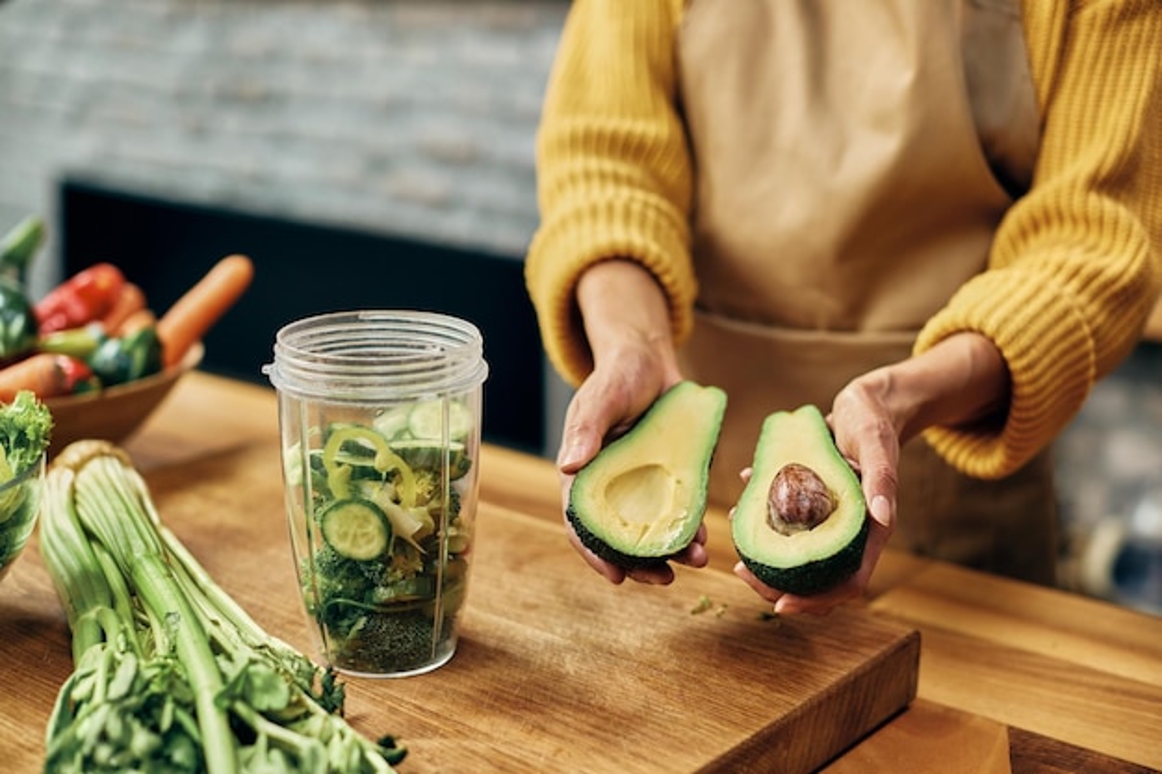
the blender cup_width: 9.6 centimetres
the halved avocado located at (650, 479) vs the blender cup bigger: the blender cup
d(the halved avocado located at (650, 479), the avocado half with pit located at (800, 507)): 9.7 centimetres
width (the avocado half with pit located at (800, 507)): 6.4 centimetres
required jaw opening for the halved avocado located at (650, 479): 6.3 centimetres
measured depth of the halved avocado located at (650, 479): 110.8 centimetres
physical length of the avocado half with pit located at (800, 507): 9.3 centimetres
